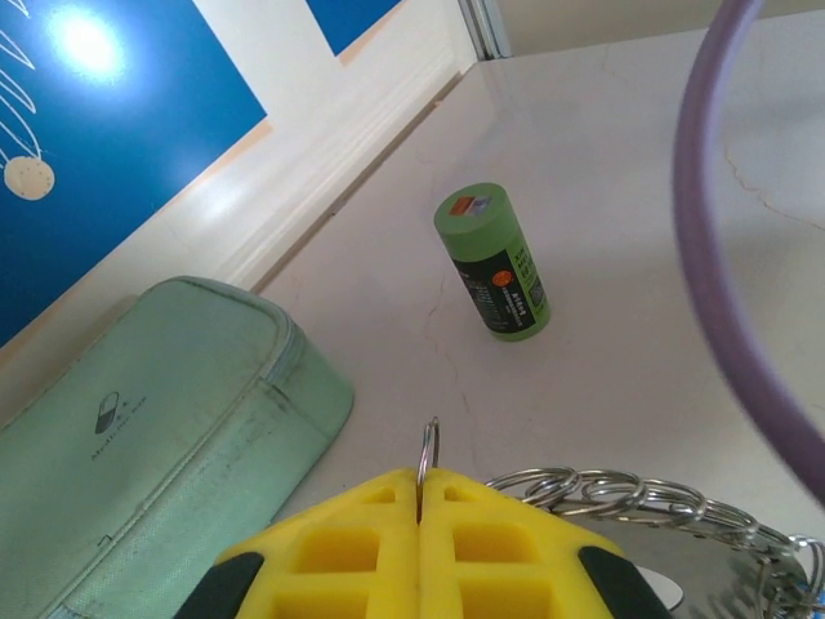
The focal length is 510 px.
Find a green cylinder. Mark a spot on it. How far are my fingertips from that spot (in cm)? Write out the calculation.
Where the fingertips would meet: at (421, 497), depth ≈ 9.4 cm
Green cylinder: at (477, 225), depth ≈ 30.4 cm
Forward = object depth - fingertip depth = 30.4 - 9.4 = 21.0 cm
Right of the fingertips ≈ 3.7 cm
Down from the fingertips ≈ -8.5 cm
Straight-line distance = sqrt(forward^2 + right^2 + down^2) = sqrt(21.0^2 + 3.7^2 + (-8.5)^2) = 23.0 cm
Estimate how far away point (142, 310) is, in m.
0.451
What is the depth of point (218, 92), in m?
0.533
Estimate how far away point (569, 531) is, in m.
0.068
